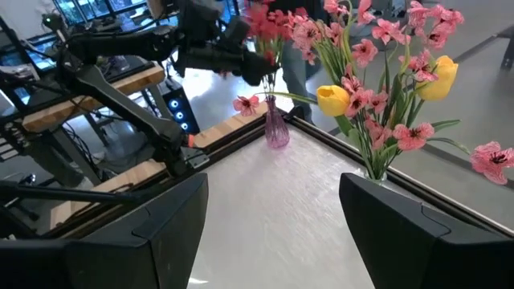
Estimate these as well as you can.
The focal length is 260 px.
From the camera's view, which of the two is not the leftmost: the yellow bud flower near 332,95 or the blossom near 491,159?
The blossom.
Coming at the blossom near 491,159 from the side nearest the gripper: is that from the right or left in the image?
Left.
